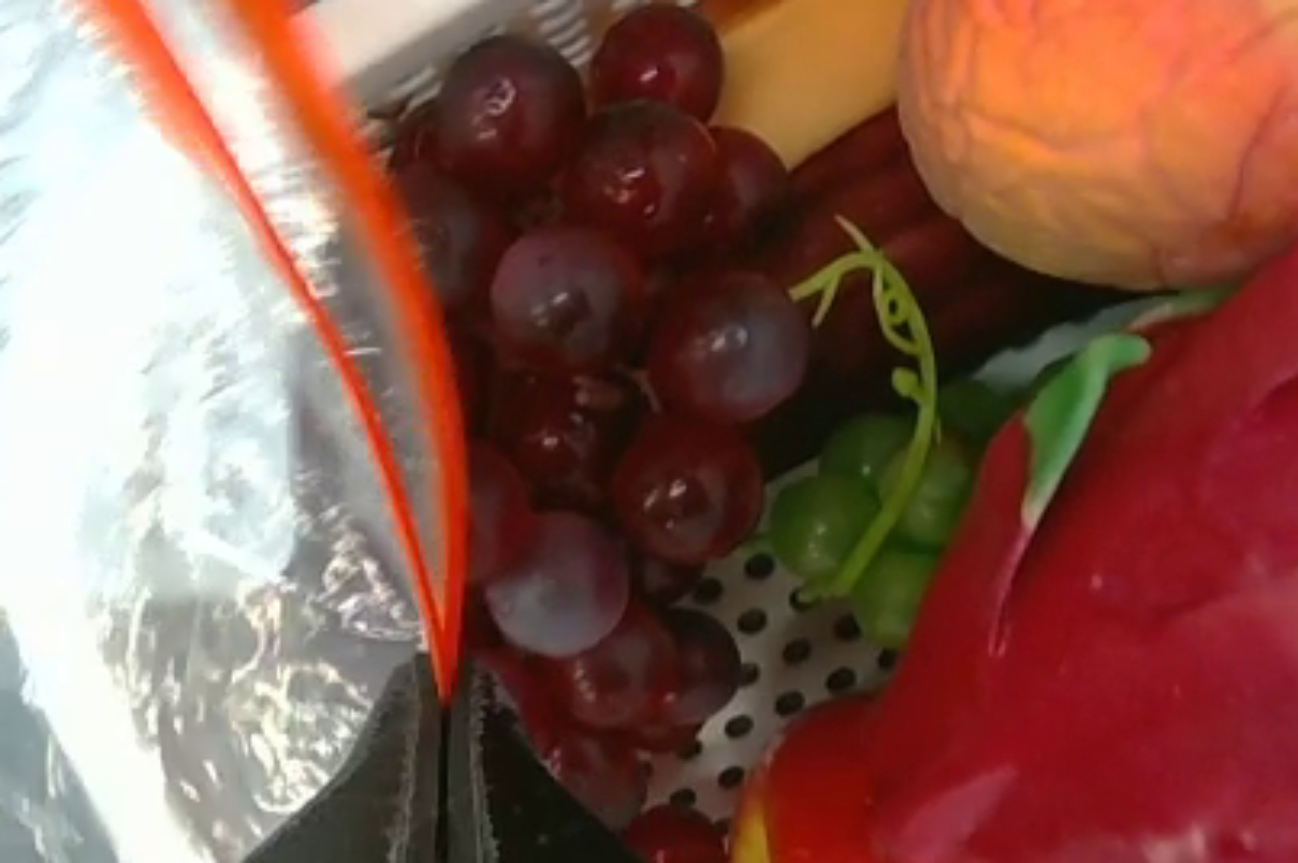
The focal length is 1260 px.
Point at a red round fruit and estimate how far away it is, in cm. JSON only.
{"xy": [658, 53], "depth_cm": 18.0}
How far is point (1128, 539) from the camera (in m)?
0.15
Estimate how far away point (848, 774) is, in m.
0.22
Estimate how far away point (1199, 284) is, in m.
0.16
